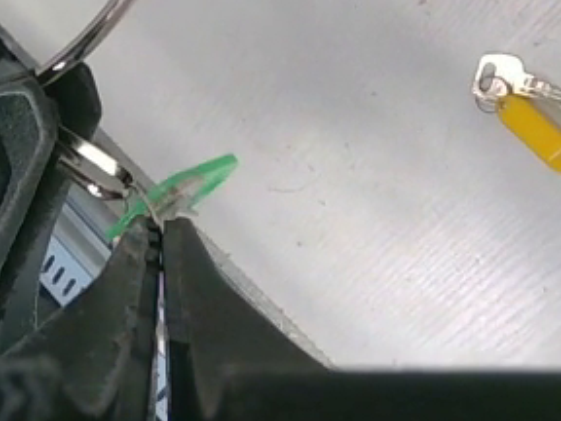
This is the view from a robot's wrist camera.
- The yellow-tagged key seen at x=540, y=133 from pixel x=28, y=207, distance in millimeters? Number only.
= 280
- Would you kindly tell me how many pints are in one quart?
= Two pints.
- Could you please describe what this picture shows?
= A dark gripper holds a thin ring attached to a green-edged tag over a light grey surface, with a silver key on a yellow tag lying to the right.
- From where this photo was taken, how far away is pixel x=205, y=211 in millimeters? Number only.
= 469
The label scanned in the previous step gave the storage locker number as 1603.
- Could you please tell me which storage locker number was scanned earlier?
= Locker number 1603.
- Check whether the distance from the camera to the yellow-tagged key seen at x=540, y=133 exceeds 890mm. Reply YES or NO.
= NO
